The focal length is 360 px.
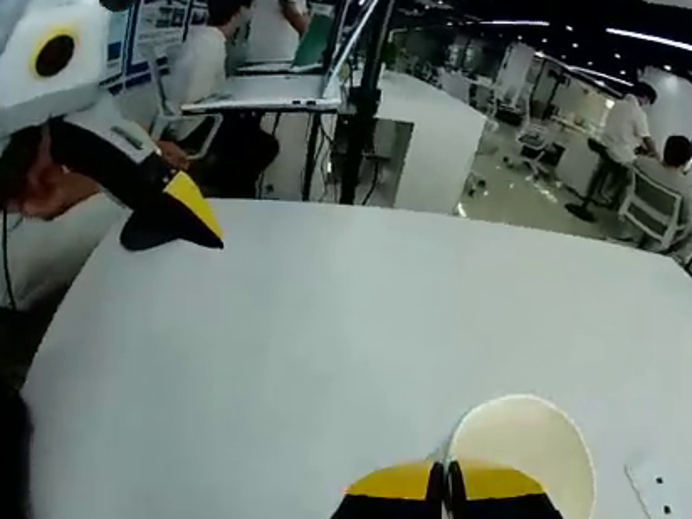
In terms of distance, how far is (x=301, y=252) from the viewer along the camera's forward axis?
1.433 ft

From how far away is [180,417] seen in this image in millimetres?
242

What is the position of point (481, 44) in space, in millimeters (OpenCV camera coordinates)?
(1901, -3588, 4753)

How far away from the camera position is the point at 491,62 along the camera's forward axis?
4.85 meters

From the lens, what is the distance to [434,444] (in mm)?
243

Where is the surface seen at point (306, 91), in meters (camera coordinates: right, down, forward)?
(-0.088, -0.308, 0.608)

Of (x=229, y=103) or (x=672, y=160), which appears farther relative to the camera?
(x=672, y=160)

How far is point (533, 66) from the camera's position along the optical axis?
4.44m

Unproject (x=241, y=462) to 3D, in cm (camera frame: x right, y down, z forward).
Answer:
(-8.4, 13.9, 21.9)

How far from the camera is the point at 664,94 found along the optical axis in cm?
311.4

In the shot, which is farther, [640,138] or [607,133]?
[607,133]

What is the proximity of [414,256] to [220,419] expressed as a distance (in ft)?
1.02

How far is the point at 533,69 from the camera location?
4.45m

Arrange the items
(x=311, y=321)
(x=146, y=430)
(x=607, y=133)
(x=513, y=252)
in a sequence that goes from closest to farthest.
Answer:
(x=146, y=430), (x=311, y=321), (x=513, y=252), (x=607, y=133)

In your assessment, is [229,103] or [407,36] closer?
[229,103]

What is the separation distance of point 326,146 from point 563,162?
3.58 meters

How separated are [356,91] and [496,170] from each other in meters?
3.48

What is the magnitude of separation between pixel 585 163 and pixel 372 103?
4019mm

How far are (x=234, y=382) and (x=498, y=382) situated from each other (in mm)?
239

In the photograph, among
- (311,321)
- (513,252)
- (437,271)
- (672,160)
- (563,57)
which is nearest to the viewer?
(311,321)

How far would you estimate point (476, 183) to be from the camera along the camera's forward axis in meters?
3.18

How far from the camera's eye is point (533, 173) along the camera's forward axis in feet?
12.90

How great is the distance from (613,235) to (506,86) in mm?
3139
